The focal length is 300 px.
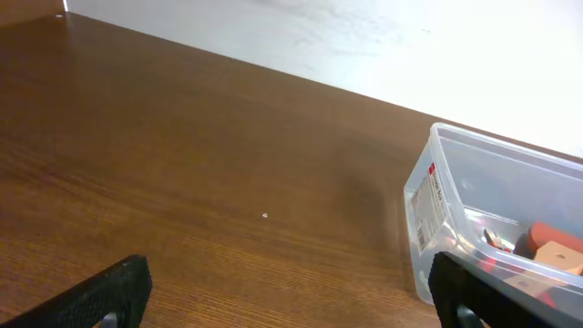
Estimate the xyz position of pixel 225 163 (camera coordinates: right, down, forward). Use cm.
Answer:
(-8.0, -0.2, 35.9)

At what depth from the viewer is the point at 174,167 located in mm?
335

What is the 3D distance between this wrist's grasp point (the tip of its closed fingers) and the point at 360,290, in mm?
201

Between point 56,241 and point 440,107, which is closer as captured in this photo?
point 56,241

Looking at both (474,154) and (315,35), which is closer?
(474,154)

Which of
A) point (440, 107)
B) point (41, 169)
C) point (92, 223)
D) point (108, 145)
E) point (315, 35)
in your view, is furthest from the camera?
point (440, 107)

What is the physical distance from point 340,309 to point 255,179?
0.17 meters

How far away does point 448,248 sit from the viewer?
0.24 m

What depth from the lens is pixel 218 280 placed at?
0.25 metres

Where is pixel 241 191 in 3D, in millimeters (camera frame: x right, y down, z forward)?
(-56, 30, 329)

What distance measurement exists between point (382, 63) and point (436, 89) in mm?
121

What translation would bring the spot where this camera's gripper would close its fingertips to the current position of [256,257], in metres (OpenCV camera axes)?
(-0.032, 0.051, 0.176)

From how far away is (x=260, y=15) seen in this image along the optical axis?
55.2 cm

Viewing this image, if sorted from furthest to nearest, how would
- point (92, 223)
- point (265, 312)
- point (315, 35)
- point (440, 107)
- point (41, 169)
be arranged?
point (440, 107) > point (315, 35) > point (41, 169) > point (92, 223) > point (265, 312)

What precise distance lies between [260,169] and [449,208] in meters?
0.21

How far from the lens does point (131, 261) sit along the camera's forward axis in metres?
0.09

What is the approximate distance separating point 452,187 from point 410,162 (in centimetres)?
20.5

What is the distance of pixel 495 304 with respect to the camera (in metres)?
0.07

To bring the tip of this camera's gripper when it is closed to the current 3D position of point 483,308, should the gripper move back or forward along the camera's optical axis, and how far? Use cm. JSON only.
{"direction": "back", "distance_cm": 2.5}

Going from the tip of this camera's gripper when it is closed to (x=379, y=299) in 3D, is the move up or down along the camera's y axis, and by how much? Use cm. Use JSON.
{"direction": "down", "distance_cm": 8.7}

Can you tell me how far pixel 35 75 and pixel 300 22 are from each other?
42.4 cm

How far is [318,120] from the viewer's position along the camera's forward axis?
485 millimetres

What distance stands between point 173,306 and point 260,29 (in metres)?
0.50

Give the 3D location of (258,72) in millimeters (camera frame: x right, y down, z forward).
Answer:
(-66, -181, 578)

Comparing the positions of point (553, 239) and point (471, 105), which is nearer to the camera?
point (553, 239)

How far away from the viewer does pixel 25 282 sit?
0.703 ft

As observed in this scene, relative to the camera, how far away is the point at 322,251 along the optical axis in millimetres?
291
